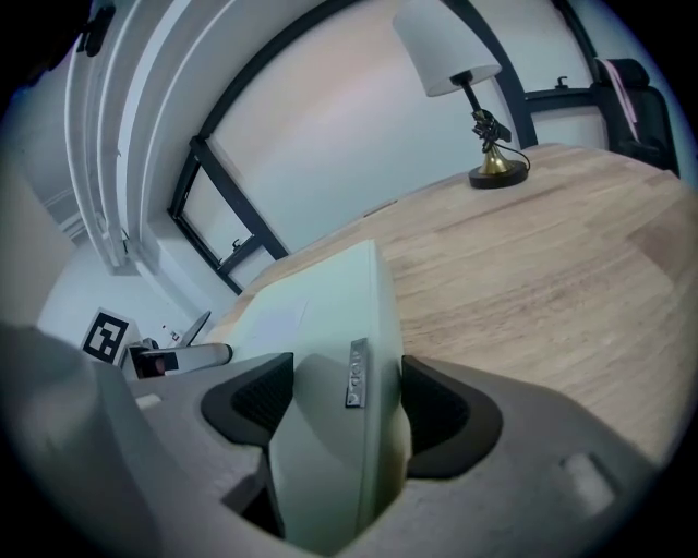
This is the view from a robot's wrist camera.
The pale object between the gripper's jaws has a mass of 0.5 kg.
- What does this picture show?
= A gripper with black-tipped jaws is around a pale box-like object at a wooden tabletop, with a white-shaded lamp and a dark chair farther back.
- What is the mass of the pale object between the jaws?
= 0.5 kg
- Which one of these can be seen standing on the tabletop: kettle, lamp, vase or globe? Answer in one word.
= Lamp
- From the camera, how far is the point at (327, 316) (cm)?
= 11.6
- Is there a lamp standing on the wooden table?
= Yes, there is.
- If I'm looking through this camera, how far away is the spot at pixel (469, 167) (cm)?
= 58.2
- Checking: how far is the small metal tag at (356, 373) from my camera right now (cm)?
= 7.6
